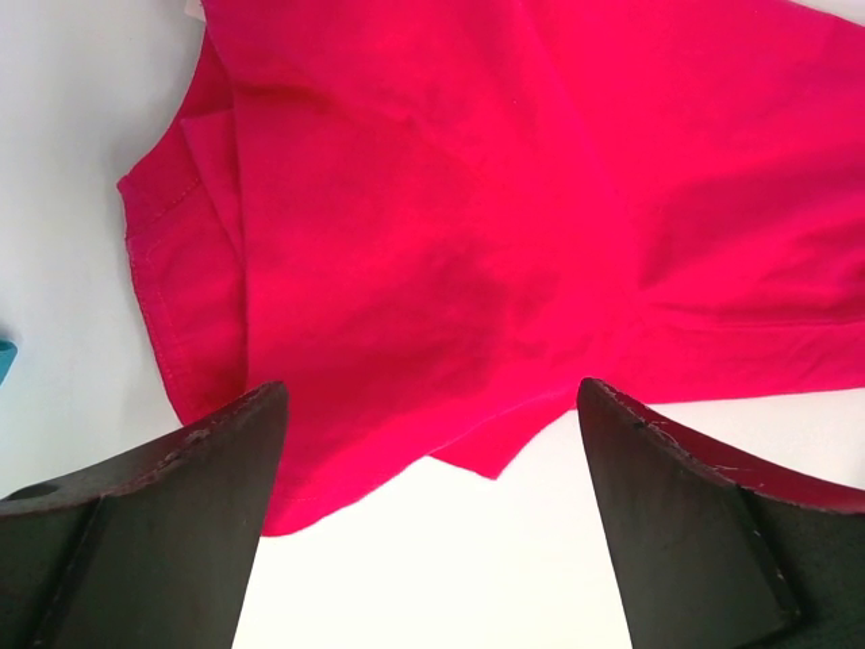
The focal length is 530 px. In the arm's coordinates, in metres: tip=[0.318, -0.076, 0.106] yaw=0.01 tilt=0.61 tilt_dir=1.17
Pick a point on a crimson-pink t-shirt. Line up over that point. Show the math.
Crimson-pink t-shirt: at (425, 212)
Where the gripper would land: (381, 309)
Error right in the picture ~ 0.019 m
Error up in the picture ~ 0.040 m
Picture right, in the arm's axes = (cos(yaw), sin(yaw)) = (cos(0.01), sin(0.01)) = (1.000, 0.010)
Picture up, in the arm's axes = (-sin(yaw), cos(yaw)) = (-0.010, 1.000)
Move = error right * picture right + error up * picture up = 0.019 * (1.000, 0.010) + 0.040 * (-0.010, 1.000) = (0.019, 0.040) m
Goal = tip + move = (0.318, -0.076) + (0.019, 0.040) = (0.337, -0.036) m
Length of the move = sqrt(0.019**2 + 0.040**2) = 0.044 m
Lined up already (within 0.02 m)? 0.044 >= 0.02, so no
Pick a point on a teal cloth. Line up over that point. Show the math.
Teal cloth: at (7, 350)
Where the gripper would land: (381, 309)
Error right in the picture ~ -0.142 m
Error up in the picture ~ -0.005 m
Picture right, in the arm's axes = (cos(yaw), sin(yaw)) = (cos(0.01), sin(0.01)) = (1.000, 0.010)
Picture up, in the arm's axes = (-sin(yaw), cos(yaw)) = (-0.010, 1.000)
Move = error right * picture right + error up * picture up = -0.142 * (1.000, 0.010) + (-0.005) * (-0.010, 1.000) = (-0.142, -0.006) m
Goal = tip + move = (0.318, -0.076) + (-0.142, -0.006) = (0.176, -0.082) m
Length of the move = sqrt((-0.142)**2 + (-0.006)**2) = 0.142 m
Lined up already (within 0.02 m)? 0.142 >= 0.02, so no
